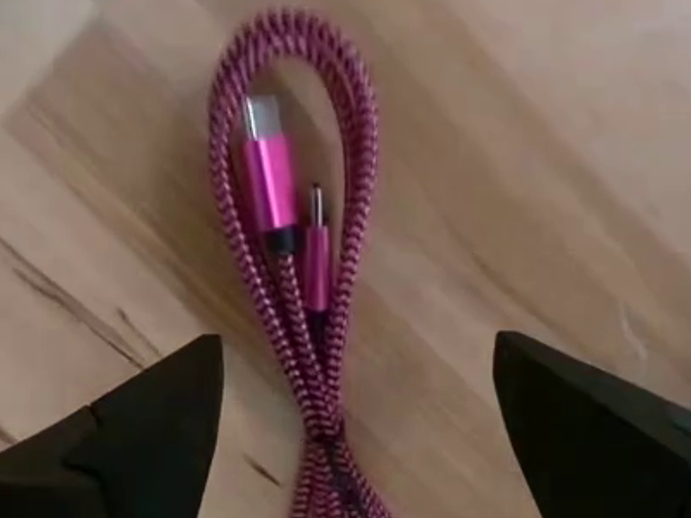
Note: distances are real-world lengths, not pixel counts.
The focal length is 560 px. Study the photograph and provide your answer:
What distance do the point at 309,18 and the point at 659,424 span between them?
88 millimetres

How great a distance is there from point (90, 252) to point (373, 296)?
0.065 meters

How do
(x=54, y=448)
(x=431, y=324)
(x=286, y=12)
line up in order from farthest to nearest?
1. (x=431, y=324)
2. (x=286, y=12)
3. (x=54, y=448)

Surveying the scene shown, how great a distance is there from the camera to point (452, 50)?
11.2 cm

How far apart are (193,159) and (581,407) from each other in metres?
0.086

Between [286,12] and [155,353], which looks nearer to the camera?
[286,12]

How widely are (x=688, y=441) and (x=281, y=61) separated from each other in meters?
0.092

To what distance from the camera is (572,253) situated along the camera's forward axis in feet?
0.402

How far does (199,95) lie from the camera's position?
114 millimetres

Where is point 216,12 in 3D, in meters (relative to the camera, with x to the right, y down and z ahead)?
(-0.026, -0.050, 0.110)

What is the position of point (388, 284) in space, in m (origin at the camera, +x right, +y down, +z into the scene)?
(0.009, 0.006, 0.124)

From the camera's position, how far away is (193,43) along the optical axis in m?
0.112

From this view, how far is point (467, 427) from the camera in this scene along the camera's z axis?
0.436ft

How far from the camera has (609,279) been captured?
12.4 cm

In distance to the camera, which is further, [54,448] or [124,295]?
[124,295]

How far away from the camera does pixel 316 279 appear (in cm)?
11.6

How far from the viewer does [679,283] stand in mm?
124
